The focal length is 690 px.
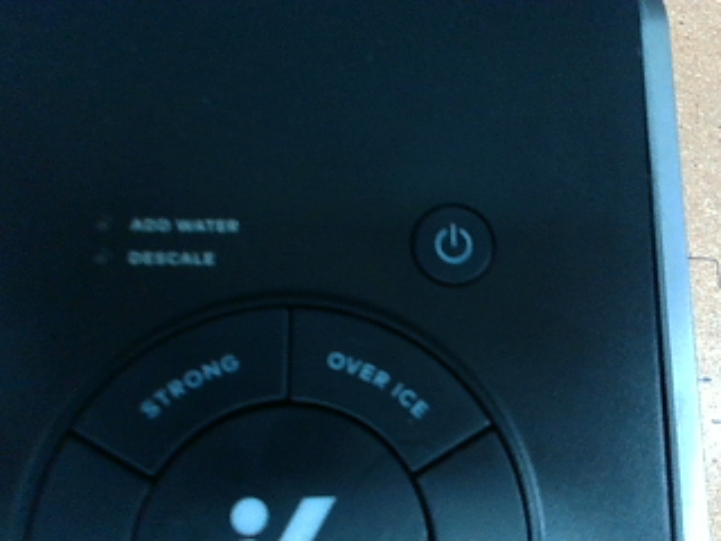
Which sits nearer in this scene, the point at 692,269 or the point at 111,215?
the point at 111,215

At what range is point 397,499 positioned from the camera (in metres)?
0.094

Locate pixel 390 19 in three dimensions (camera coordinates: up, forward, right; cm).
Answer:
(3.9, 10.7, 0.3)

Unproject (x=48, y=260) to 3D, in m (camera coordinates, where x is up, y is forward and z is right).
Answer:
(0.001, 0.097, -0.045)

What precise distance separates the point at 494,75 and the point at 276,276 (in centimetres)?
4.6

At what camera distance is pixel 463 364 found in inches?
3.88

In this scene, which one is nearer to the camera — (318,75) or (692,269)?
(318,75)

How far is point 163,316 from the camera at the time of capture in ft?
0.316

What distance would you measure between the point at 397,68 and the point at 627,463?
0.067m

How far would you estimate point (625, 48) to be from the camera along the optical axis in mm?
110

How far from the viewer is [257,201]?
0.329ft

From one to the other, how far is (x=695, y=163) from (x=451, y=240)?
39.3cm

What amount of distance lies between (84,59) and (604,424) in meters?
0.092

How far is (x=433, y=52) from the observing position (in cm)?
10.7

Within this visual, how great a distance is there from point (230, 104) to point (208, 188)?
0.013 metres

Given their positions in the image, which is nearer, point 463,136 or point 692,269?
point 463,136

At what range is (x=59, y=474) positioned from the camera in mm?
91

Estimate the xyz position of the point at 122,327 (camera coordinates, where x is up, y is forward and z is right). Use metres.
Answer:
(-0.008, 0.096, -0.034)

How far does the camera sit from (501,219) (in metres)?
0.103

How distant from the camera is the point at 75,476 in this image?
91mm
